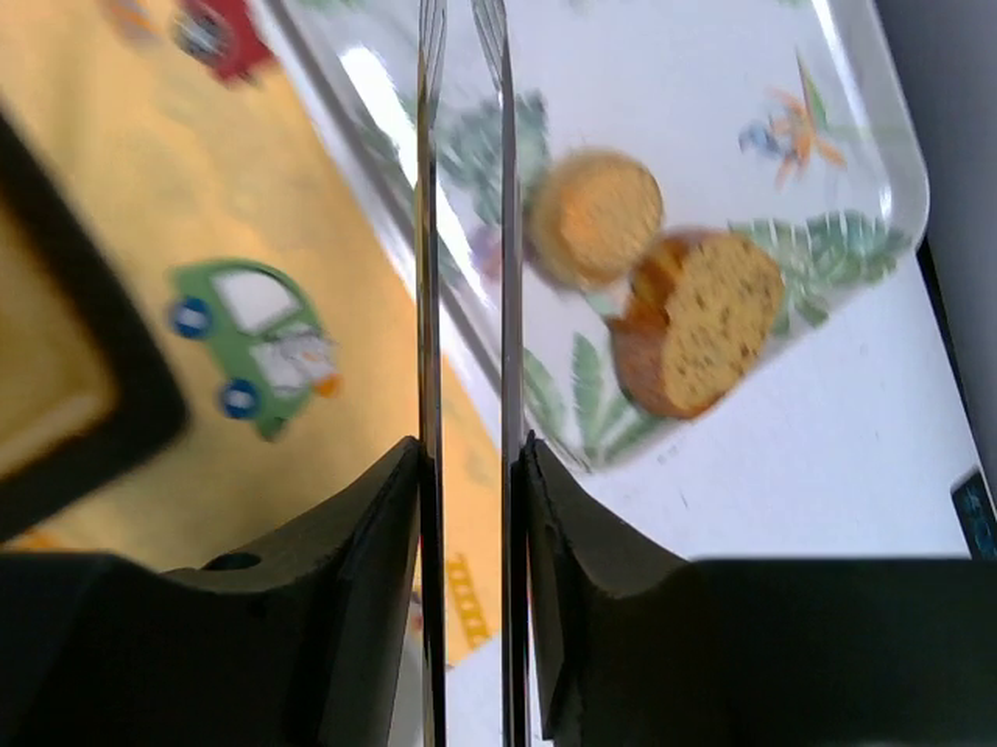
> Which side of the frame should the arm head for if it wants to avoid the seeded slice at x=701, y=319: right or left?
Left.
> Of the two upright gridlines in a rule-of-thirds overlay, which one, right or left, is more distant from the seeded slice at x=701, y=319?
Left.
